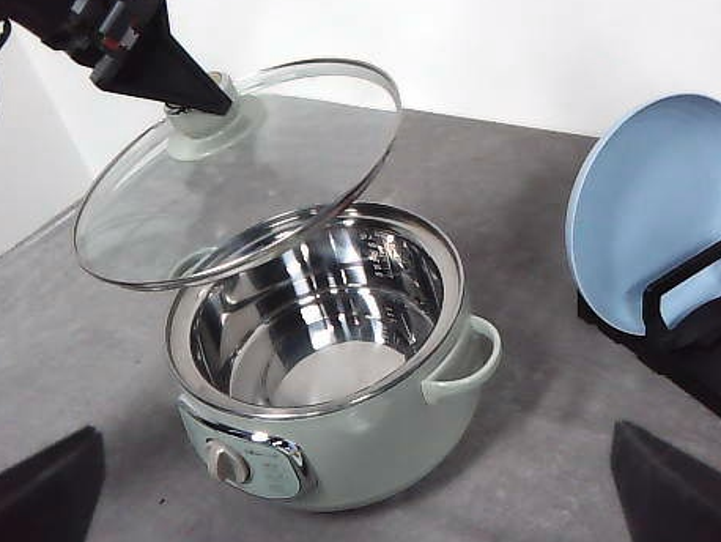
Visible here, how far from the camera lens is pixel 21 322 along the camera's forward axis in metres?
0.818

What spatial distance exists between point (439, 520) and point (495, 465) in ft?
0.207

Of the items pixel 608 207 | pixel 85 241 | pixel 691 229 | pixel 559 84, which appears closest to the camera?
pixel 85 241

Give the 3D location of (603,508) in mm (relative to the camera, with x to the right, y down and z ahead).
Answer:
(177, 172, 519)

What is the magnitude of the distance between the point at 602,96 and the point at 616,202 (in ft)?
0.996

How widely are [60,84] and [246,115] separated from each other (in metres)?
1.193

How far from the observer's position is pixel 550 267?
0.716 m

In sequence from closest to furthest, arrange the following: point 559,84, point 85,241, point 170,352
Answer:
point 85,241 < point 170,352 < point 559,84

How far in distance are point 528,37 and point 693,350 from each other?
0.433 m

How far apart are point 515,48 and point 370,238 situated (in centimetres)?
38.9

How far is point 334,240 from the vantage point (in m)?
0.630

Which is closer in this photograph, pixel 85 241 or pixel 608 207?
pixel 85 241

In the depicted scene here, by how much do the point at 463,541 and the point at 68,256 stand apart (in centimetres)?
62.4

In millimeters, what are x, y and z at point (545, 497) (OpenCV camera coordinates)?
(138, 169, 534)

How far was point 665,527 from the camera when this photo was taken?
0.310 ft

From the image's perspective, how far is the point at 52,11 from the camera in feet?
1.301

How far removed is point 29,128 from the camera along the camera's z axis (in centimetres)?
154.9

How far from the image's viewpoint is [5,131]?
1512 mm

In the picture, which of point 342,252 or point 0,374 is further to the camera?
point 0,374

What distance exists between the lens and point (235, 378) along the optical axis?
61.1 centimetres

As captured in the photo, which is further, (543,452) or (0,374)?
(0,374)

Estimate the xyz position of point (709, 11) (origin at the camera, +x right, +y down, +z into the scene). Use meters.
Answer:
(0.347, -0.258, 0.716)

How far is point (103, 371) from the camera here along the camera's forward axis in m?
0.730
